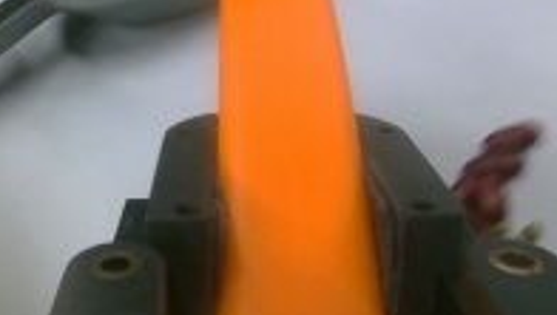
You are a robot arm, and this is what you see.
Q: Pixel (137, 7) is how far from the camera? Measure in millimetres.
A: 294 millimeters
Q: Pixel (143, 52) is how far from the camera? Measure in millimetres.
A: 305 millimeters
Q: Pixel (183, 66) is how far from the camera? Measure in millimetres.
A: 283 millimeters
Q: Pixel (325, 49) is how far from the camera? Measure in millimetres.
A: 91 millimeters
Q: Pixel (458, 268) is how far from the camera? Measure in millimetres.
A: 76 millimeters
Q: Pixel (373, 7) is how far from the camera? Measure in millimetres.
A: 256 millimeters
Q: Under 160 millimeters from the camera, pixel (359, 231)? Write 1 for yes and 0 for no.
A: 1
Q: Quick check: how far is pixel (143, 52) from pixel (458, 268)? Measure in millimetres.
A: 254 millimeters
